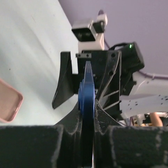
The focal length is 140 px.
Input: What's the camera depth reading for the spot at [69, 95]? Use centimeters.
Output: 28.9 centimeters
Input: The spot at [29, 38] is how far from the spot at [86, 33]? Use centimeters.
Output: 23.6 centimeters
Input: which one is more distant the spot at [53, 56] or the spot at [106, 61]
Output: the spot at [53, 56]
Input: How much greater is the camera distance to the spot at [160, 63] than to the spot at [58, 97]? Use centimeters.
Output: 46.9 centimeters
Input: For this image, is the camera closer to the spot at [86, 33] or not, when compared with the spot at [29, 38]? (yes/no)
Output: yes
